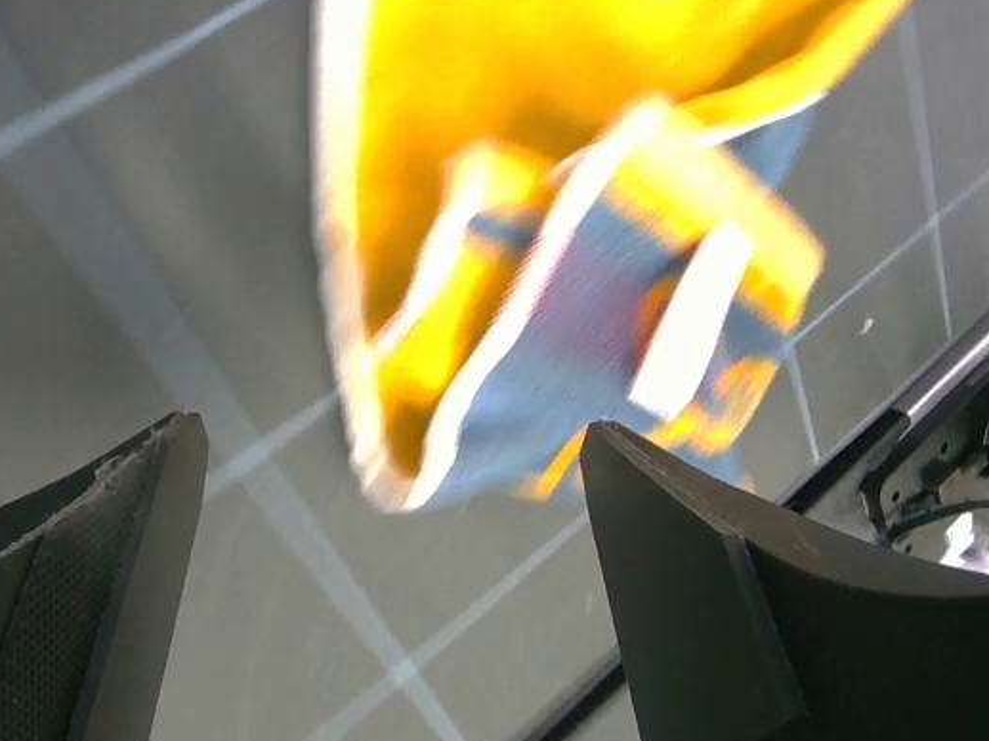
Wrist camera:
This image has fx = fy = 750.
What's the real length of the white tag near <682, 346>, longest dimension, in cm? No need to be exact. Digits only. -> 6
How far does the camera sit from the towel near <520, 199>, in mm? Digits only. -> 196
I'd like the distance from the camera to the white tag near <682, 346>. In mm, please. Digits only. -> 207
